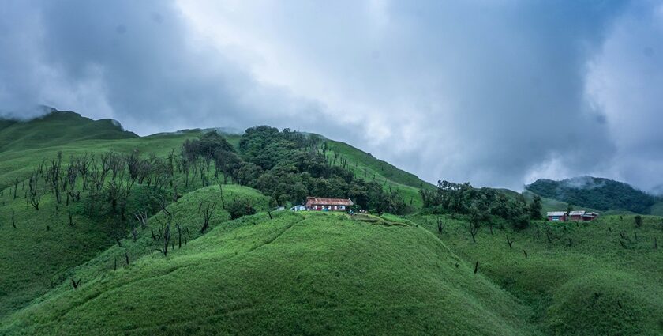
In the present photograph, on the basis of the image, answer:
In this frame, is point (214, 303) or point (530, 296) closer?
point (214, 303)

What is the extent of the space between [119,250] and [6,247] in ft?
65.5

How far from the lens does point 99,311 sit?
1837 inches

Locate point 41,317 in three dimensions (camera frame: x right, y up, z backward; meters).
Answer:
(-31.98, -16.44, -47.78)

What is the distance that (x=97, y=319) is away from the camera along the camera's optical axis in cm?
4544

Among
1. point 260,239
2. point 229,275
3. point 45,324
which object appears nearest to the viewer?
point 45,324

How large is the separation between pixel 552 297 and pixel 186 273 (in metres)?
55.4

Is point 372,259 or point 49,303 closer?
point 49,303

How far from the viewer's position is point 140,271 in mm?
55594

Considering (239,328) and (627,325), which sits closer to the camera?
(239,328)

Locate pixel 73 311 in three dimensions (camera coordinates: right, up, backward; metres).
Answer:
(-28.04, -15.63, -47.16)

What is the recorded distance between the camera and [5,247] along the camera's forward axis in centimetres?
7794

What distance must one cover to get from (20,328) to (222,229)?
35.2 meters

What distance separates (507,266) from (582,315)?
60.2 ft

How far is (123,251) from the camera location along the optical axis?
7712 cm

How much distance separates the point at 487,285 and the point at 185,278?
157ft

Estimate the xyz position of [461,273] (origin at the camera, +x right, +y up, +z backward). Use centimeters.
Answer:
(2177, -1774, -7269)

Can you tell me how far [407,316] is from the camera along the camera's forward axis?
53.2 metres

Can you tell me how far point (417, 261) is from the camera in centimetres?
6881

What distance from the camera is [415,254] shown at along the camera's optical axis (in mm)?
71188

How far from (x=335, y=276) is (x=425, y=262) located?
60.9 feet

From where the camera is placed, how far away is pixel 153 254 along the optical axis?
66.8 meters

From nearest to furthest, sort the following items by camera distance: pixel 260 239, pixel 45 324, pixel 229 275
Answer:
pixel 45 324
pixel 229 275
pixel 260 239
